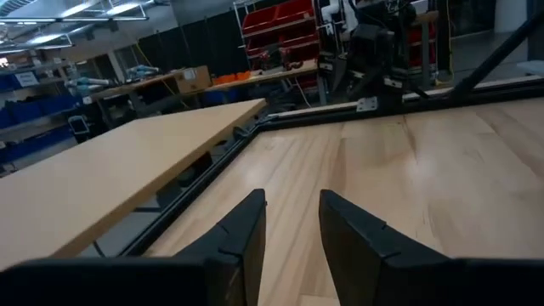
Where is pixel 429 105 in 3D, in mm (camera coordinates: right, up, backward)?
(379, 121, -665)

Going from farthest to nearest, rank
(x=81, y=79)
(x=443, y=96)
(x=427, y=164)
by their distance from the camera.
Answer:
(x=81, y=79) > (x=443, y=96) > (x=427, y=164)

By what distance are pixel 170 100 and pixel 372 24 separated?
10.397 ft

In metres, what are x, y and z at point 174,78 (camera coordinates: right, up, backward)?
(-1.142, 0.890, -3.168)

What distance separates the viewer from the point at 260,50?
14.251ft

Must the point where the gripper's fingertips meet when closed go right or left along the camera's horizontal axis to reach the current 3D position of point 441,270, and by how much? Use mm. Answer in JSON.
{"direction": "right", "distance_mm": 16}

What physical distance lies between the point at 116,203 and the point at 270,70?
281.3cm

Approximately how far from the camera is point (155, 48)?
482.7 cm

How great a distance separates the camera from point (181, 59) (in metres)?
4.77

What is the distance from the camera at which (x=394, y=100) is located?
2.272 ft

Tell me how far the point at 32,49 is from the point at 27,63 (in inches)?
9.62

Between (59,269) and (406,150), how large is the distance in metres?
0.55

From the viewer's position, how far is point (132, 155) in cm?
77.4

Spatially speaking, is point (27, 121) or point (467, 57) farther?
point (467, 57)

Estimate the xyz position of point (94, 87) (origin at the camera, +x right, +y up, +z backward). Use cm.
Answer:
(-225.7, 86.6, -344.5)

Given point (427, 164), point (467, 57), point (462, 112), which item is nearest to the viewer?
point (427, 164)

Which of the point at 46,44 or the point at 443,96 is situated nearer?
the point at 443,96

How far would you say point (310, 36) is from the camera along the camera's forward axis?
13.556ft

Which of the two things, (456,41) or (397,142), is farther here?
(456,41)

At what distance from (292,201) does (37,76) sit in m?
5.43

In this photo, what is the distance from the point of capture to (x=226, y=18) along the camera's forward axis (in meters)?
4.47

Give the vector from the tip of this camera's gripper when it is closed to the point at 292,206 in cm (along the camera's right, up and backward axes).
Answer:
(2.0, -6.1, -32.0)

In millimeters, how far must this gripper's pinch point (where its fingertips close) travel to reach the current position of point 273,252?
259

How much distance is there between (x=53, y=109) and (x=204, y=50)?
7.733ft

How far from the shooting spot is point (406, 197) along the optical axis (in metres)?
0.38

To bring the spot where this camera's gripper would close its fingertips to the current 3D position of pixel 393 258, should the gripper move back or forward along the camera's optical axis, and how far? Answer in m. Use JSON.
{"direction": "back", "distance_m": 0.052}

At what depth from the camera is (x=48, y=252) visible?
15.80 inches
